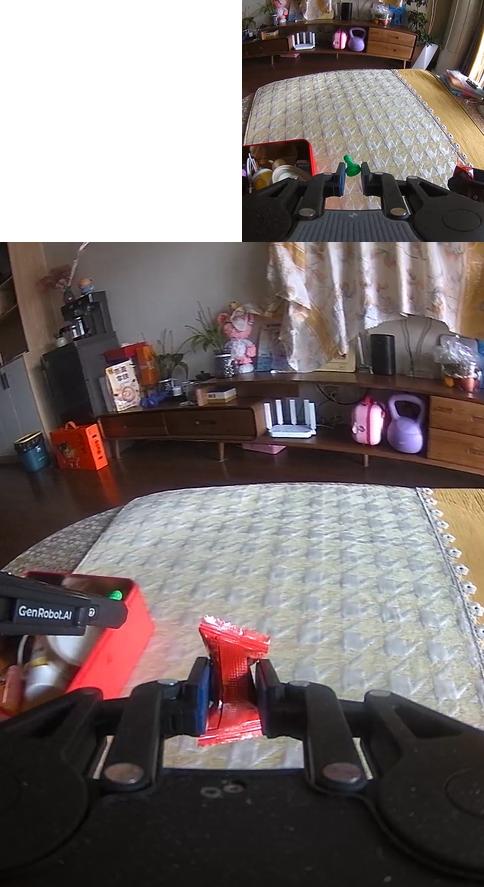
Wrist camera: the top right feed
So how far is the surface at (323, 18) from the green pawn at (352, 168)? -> 179.7 cm
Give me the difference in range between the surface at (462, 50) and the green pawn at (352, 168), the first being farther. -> 121.4 cm
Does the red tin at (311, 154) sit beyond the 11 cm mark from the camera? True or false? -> true
